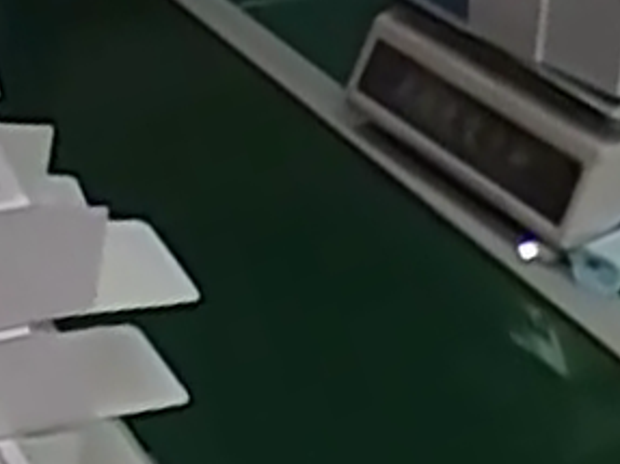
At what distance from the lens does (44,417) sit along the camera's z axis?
0.698 m

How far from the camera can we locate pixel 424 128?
1.234 m

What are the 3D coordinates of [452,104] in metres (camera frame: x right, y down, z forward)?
(0.106, -0.095, 1.201)

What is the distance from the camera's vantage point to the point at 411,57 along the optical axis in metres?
1.243

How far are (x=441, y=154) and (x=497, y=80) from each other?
0.229 ft

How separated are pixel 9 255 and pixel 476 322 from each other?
66.9cm

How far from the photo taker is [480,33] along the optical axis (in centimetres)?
118.8

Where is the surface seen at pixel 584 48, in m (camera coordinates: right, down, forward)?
(0.192, -0.129, 1.139)

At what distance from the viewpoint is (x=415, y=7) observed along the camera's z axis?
4.108 ft

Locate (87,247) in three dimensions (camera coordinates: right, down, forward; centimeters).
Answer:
(-9.0, 0.6, 64.3)

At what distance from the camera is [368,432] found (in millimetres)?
1308

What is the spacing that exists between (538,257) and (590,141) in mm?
95

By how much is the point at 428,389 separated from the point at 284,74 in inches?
12.48

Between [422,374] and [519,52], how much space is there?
27.4 cm

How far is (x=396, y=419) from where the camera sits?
1297mm

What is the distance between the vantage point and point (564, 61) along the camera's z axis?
1.153 metres

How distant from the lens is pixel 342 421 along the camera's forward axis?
1316mm

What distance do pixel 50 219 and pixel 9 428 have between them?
0.381 feet
